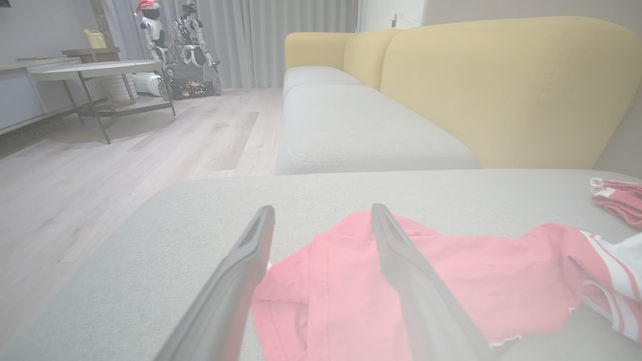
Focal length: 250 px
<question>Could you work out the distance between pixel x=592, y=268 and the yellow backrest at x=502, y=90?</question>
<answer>61.9 centimetres</answer>
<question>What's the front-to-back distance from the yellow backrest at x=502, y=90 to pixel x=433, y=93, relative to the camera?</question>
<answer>32.2 centimetres</answer>
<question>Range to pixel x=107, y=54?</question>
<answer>224.1 centimetres</answer>
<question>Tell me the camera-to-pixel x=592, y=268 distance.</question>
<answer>18.8 centimetres</answer>
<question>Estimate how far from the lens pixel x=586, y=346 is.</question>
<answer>19.9 centimetres</answer>
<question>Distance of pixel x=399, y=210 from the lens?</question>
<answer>35.7 centimetres</answer>
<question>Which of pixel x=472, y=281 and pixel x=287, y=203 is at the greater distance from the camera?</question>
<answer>Pixel x=287, y=203</answer>
